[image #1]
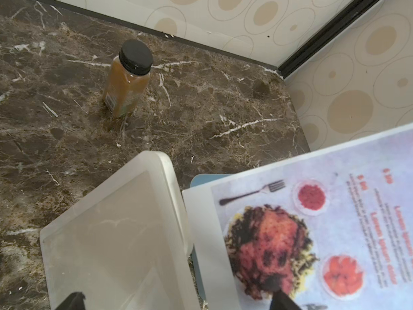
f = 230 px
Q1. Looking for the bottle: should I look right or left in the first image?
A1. left

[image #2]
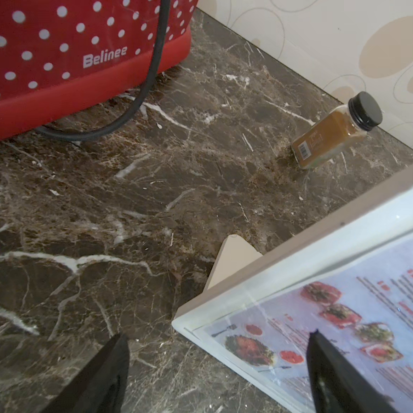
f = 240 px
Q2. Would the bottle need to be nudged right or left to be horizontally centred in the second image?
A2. left

